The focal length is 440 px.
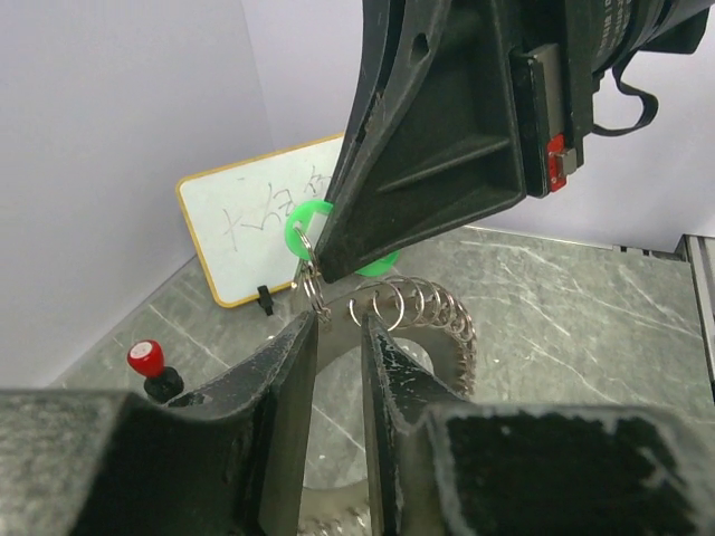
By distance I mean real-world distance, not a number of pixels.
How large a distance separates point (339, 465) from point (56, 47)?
1.816 ft

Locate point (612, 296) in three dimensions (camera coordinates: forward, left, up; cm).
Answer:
(56.4, -33.3, -3.3)

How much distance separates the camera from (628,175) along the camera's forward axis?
0.622 m

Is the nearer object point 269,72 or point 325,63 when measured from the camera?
point 325,63

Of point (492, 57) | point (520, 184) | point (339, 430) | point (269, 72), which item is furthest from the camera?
point (269, 72)

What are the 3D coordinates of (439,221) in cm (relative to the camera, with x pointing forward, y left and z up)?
(16.3, -3.1, 1.8)

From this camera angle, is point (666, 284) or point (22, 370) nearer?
point (22, 370)

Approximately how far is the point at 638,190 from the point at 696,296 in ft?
0.559

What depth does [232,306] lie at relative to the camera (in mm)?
590

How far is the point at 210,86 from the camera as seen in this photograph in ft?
2.292

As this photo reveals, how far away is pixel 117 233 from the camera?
0.614 meters

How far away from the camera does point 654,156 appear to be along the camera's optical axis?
59.4cm

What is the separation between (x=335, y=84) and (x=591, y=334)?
54.4cm

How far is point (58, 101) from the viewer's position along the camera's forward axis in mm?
506

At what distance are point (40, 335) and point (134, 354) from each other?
0.577 feet

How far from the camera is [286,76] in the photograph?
2.500ft

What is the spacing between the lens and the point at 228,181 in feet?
2.132

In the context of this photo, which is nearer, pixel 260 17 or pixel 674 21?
pixel 674 21

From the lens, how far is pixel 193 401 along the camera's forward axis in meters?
0.074

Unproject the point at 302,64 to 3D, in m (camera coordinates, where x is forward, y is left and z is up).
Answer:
(0.735, 0.091, 0.349)

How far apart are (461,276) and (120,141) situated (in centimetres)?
50.5

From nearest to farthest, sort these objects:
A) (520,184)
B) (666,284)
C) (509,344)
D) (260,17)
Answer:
(520,184)
(509,344)
(666,284)
(260,17)

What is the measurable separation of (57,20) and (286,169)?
320mm
